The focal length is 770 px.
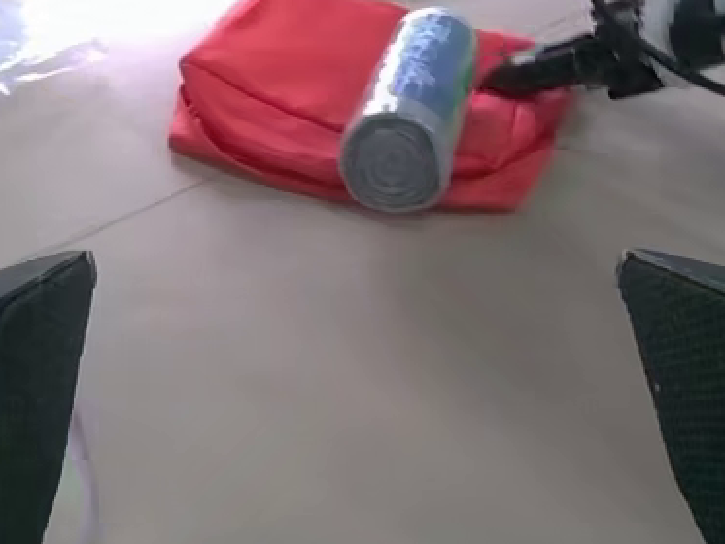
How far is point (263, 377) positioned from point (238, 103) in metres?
0.203

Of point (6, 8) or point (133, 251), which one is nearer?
point (133, 251)

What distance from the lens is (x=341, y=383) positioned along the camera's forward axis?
0.297 m

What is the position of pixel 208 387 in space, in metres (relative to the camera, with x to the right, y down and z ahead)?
(-0.059, 0.044, 0.290)

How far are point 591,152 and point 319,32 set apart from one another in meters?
0.189

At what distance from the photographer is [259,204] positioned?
39.9cm

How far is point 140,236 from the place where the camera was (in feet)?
1.208

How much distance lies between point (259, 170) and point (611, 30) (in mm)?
206

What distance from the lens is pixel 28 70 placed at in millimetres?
494

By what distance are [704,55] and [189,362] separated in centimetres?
30.7

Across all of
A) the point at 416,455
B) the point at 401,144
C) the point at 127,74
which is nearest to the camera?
the point at 416,455

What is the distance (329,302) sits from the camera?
1.112 ft

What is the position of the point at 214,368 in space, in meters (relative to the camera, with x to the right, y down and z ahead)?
(-0.058, 0.038, 0.299)

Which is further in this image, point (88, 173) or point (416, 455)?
point (88, 173)

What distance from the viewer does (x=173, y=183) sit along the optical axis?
408 mm

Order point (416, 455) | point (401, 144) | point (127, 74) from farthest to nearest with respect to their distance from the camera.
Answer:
point (127, 74) → point (401, 144) → point (416, 455)

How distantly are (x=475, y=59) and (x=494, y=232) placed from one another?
0.375 feet

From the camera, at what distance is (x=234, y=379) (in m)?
0.295

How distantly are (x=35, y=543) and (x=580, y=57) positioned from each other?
1.385ft

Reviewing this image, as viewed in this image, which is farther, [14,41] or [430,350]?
[14,41]

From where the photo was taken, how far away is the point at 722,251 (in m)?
0.385

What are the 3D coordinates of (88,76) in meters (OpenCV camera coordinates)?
(-0.187, -0.134, 0.503)

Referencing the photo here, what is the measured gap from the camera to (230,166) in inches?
16.74
